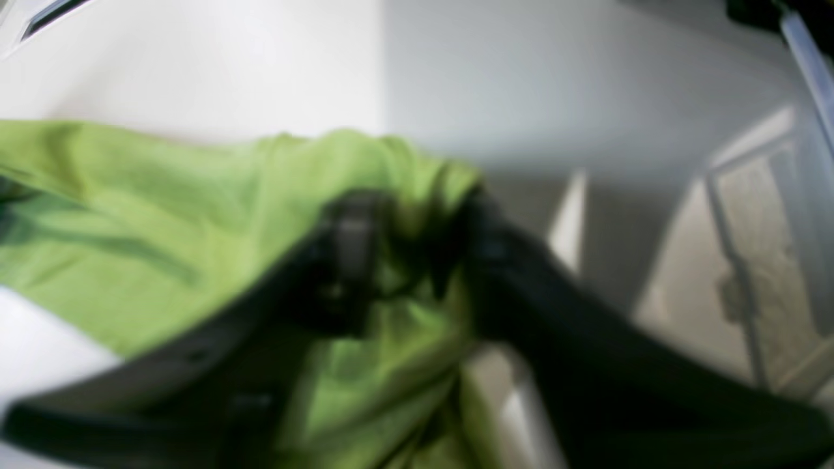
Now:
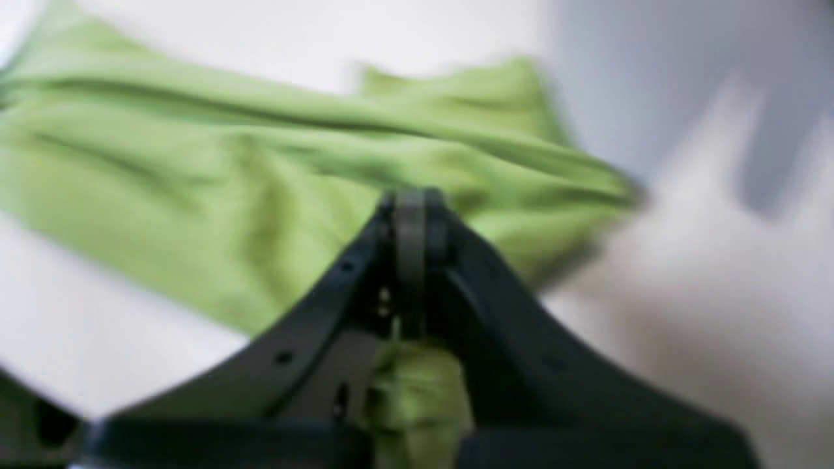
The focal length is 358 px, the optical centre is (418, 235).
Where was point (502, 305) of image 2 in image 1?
on the gripper
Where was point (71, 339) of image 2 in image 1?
out of view
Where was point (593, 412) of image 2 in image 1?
on the gripper
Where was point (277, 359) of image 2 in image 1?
on the gripper
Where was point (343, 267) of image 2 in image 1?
on the gripper
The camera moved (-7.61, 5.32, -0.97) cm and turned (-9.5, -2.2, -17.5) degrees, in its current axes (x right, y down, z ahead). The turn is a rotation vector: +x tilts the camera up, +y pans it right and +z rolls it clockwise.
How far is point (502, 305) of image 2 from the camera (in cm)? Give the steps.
In image 1: it moves with the camera, so can't triangulate
Depth by eye ≈ 7.2 cm
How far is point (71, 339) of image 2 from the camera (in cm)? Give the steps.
In image 1: out of view, so can't triangulate
Depth by eye ≈ 24.9 cm
